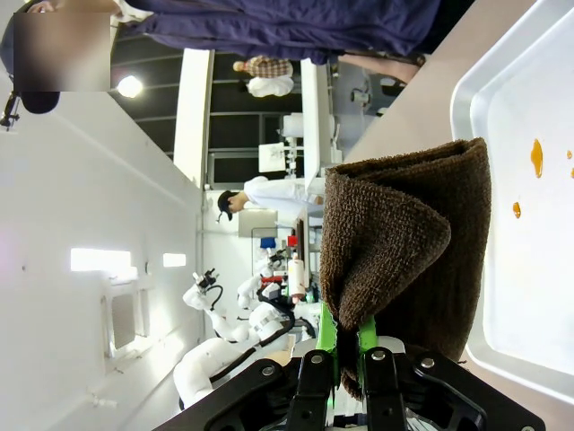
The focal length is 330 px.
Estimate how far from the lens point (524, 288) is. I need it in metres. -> 0.277 metres from the camera.
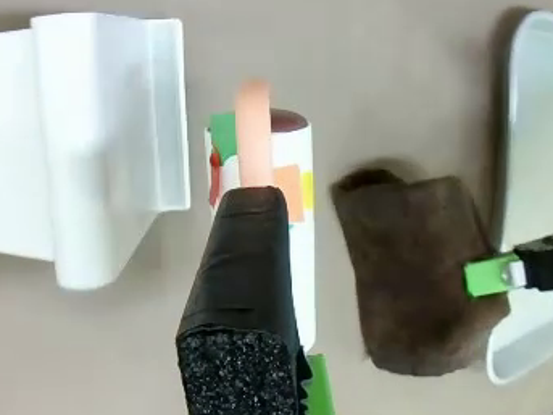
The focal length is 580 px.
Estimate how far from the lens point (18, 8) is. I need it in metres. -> 0.266 metres from the camera.
